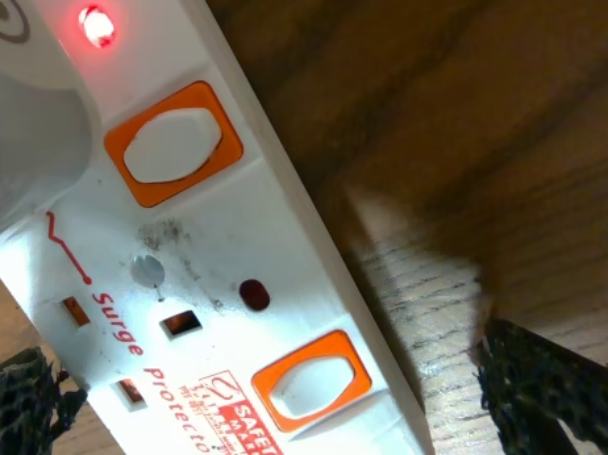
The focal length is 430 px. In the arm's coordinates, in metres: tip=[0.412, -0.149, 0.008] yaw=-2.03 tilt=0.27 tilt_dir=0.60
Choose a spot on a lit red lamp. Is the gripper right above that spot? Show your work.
Lit red lamp: pixel (99, 25)
Spot straight below the gripper: (250, 373)
Offset right in the picture ≈ -0.022 m
Offset up in the picture ≈ 0.070 m
Picture right, in the arm's axes = (cos(yaw), sin(yaw)) = (cos(-2.03), sin(-2.03)) = (-0.443, -0.896)
Picture up, in the arm's axes = (-sin(yaw), cos(yaw)) = (0.896, -0.443)
Move = offset right × picture right + offset up × picture up = -0.022 × (-0.443, -0.896) + 0.070 × (0.896, -0.443) = (0.072, -0.011) m
New position = tip + move = (0.412, -0.149) + (0.072, -0.011) = (0.484, -0.160) m
Length of the move = √(0.072² + (-0.011)²) = 0.073 m
Lined up (within 0.02 m)? 0.073 ≥ 0.02, so no
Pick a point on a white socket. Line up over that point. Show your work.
White socket: pixel (230, 284)
Spot straight below the gripper: (250, 373)
Offset right in the picture ≈ 0.000 m
Offset up in the picture ≈ 0.025 m
Picture right, in the arm's axes = (cos(yaw), sin(yaw)) = (cos(-2.03), sin(-2.03)) = (-0.443, -0.896)
Picture up, in the arm's axes = (-sin(yaw), cos(yaw)) = (0.896, -0.443)
Move = offset right × picture right + offset up × picture up = 0.000 × (-0.443, -0.896) + 0.025 × (0.896, -0.443) = (0.022, -0.011) m
New position = tip + move = (0.412, -0.149) + (0.022, -0.011) = (0.434, -0.160) m
Length of the move = √(0.022² + (-0.011)²) = 0.025 m
Already lined up (within 0.02 m)? 0.025 ≥ 0.02, so no
